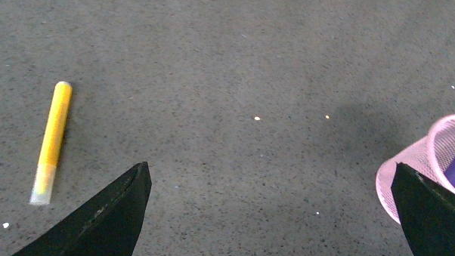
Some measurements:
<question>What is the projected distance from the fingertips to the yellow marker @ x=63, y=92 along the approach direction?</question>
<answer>Approximately 8.5 inches.</answer>
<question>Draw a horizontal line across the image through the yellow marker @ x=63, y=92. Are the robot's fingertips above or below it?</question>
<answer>Below.</answer>
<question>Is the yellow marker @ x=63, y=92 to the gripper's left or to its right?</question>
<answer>Left.</answer>
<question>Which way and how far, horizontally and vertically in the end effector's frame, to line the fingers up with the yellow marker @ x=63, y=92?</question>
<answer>Left: 8.0 inches, then down: 3.0 inches.</answer>
